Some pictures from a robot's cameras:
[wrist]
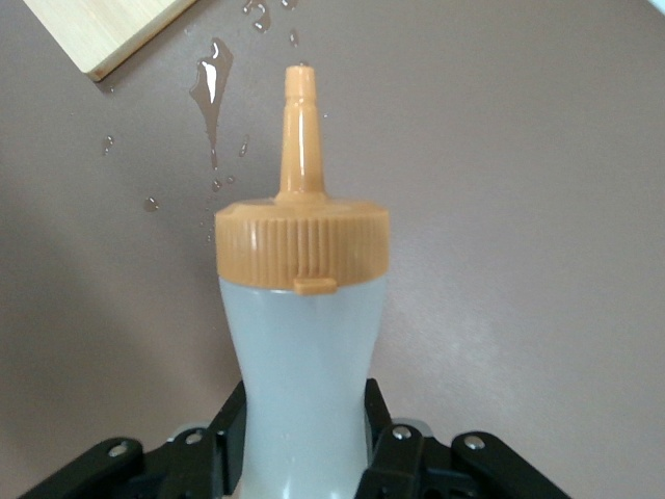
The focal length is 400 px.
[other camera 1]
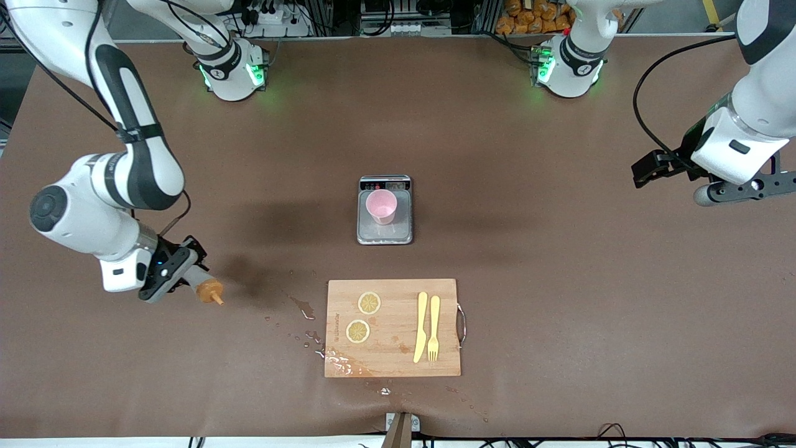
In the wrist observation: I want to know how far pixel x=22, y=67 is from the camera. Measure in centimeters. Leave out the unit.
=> 33.1
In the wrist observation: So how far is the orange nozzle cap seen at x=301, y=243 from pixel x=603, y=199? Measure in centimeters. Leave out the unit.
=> 29.3
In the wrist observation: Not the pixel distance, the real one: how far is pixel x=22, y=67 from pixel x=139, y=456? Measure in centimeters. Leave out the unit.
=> 36.7
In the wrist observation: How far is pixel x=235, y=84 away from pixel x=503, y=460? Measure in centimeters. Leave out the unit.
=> 31.3
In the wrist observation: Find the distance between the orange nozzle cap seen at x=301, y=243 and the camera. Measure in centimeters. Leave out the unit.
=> 10.2
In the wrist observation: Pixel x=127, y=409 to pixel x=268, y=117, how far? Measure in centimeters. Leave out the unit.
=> 25.4
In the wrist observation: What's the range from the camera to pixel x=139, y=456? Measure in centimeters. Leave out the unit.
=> 11.0
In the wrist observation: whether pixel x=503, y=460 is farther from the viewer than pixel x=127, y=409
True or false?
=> false
